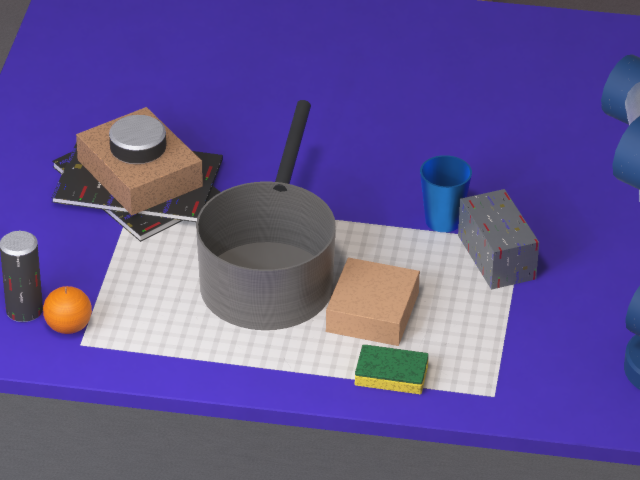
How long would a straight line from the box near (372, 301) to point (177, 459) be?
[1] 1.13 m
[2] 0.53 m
[1] 1.13 m
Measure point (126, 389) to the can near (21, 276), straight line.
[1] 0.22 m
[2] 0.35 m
[1] 0.22 m
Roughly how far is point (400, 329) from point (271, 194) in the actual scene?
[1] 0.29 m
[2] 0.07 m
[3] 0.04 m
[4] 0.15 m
[1] 0.29 m
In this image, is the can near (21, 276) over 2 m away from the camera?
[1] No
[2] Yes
[2] Yes
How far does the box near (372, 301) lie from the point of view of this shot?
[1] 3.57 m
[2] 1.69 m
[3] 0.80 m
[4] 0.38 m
[1] 3.57 m
